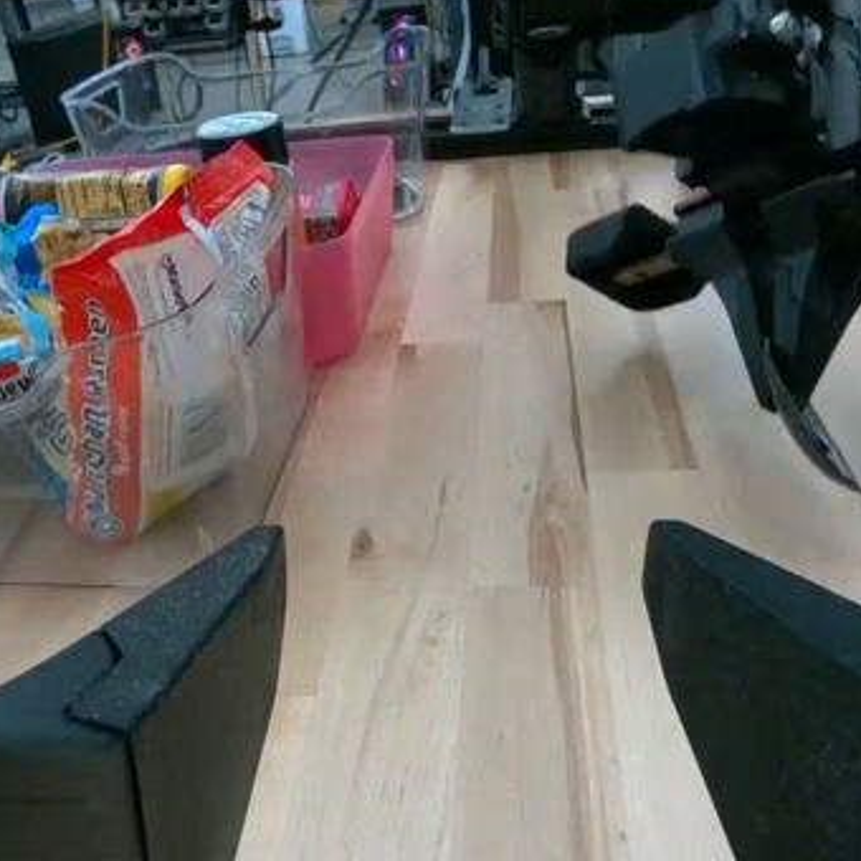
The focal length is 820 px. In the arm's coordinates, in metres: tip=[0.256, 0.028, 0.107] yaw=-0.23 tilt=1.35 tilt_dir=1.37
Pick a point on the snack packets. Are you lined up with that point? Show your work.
Snack packets: at (170, 330)
Where the gripper would land if it went straight down: below the image
Gap right in the image ≈ -0.086 m
Gap up in the image ≈ 0.152 m
Image right, in the arm's axes = (cos(yaw), sin(yaw)) = (cos(-0.23), sin(-0.23)) = (0.974, -0.228)
Image up, in the arm's axes = (-sin(yaw), cos(yaw)) = (0.228, 0.974)
Move = gap right × image right + gap up × image up = -0.086 × (0.974, -0.228) + 0.152 × (0.228, 0.974) = (-0.049, 0.168) m
Target = tip + move = (0.256, 0.028) + (-0.049, 0.168) = (0.207, 0.196) m
Length of the move = √((-0.049)² + 0.168²) = 0.175 m
Lined up (within 0.02 m)? 0.175 ≥ 0.02, so no
